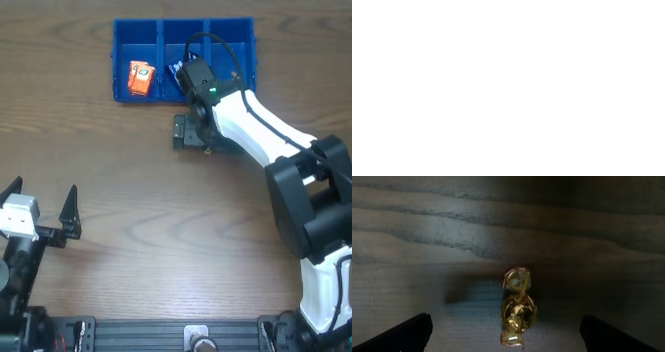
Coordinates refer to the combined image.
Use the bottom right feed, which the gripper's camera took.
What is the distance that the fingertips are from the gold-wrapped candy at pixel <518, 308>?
0.9 centimeters.
